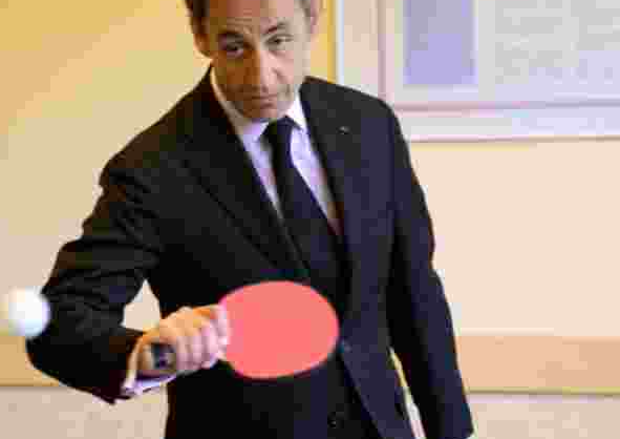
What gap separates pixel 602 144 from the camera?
3.75 meters

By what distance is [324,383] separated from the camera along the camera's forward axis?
2386 mm

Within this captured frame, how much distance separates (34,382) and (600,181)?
147cm

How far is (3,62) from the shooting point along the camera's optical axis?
13.5 ft

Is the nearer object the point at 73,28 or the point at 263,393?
the point at 263,393

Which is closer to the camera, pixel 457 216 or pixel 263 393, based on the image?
pixel 263 393

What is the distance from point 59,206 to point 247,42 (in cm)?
190

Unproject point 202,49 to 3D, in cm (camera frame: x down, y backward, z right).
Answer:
(-24, -237, -15)

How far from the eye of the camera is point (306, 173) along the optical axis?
2.45 meters

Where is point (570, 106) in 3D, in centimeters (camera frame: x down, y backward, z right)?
(-26, -376, 59)

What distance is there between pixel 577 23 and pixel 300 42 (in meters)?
1.55

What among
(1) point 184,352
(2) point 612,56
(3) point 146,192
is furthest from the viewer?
(2) point 612,56

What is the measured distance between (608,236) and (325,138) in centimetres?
147

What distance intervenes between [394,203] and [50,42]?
5.77 ft

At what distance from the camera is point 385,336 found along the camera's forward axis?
2505 mm

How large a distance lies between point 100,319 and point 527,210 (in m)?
1.76

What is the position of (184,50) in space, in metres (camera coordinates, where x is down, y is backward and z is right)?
(-0.40, -4.00, -0.30)

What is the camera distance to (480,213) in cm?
384

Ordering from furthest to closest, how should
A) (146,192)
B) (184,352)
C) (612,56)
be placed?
1. (612,56)
2. (146,192)
3. (184,352)

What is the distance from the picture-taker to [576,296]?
12.4ft

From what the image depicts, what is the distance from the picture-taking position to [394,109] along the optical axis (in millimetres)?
3853

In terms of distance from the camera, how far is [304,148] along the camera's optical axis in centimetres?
247
